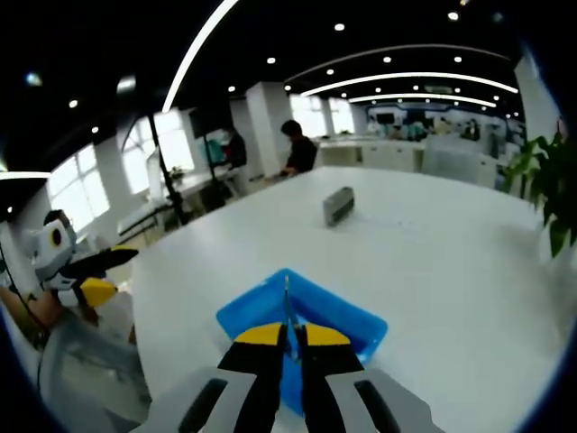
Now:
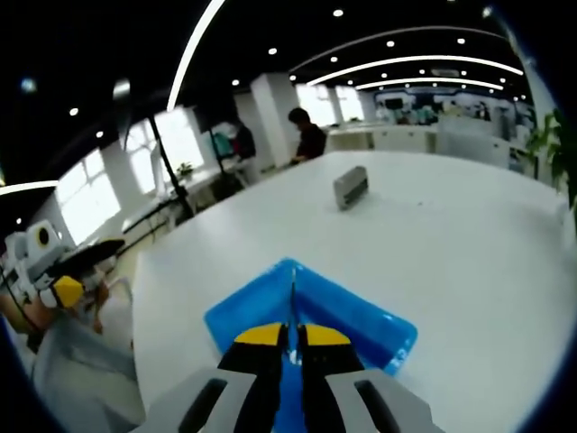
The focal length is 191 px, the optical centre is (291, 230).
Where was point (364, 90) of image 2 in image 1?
[357, 103]
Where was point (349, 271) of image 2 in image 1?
[335, 280]
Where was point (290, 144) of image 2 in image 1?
[281, 155]
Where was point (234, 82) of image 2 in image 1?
[231, 88]
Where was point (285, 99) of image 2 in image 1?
[278, 109]
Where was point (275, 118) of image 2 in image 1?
[267, 127]
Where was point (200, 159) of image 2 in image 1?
[191, 163]
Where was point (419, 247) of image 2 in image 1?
[396, 262]
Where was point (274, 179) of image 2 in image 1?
[264, 191]
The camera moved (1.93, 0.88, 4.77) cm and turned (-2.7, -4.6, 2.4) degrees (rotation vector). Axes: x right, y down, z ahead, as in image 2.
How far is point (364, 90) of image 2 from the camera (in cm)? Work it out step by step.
Same point in image 1: (357, 103)
Lens distortion: too large to triangulate
Estimated depth ≈ 507.4 cm
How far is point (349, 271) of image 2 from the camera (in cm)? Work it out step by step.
Same point in image 1: (335, 280)
Lens distortion: small
Corrected for the turn = (335, 280) rotated by (2.7, 4.6, -2.4) degrees = (353, 269)
Shift in x = 353 − 349 = 4 px, too small to triangulate
Estimated depth ≈ 25.5 cm
